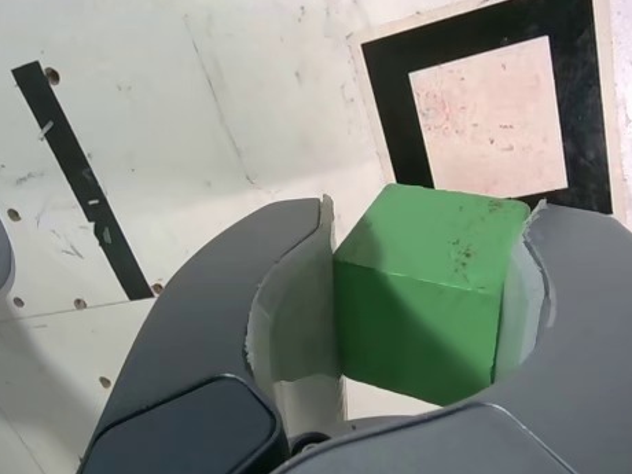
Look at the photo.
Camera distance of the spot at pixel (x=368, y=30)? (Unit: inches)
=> About 9.7 inches.
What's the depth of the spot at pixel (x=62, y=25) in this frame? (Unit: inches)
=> About 11.1 inches.
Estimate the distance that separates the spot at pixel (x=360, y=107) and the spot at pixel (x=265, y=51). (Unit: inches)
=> About 2.1 inches.
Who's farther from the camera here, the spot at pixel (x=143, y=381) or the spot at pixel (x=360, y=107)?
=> The spot at pixel (x=360, y=107).
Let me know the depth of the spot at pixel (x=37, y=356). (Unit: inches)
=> About 15.6 inches.
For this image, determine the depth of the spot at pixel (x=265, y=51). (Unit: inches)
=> About 10.3 inches.
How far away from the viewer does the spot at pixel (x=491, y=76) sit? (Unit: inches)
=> About 9.4 inches.
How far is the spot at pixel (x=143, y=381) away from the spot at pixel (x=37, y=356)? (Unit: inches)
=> About 14.7 inches.
